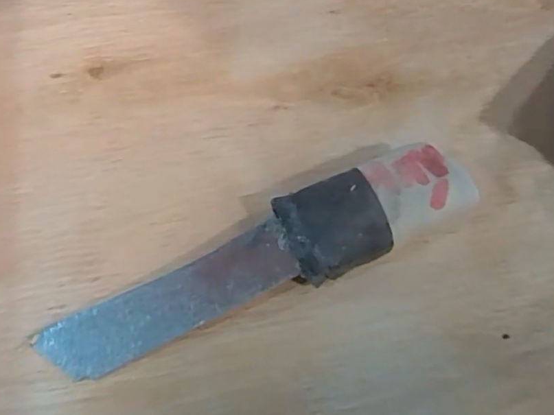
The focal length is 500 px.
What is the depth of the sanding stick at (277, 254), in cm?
12.4
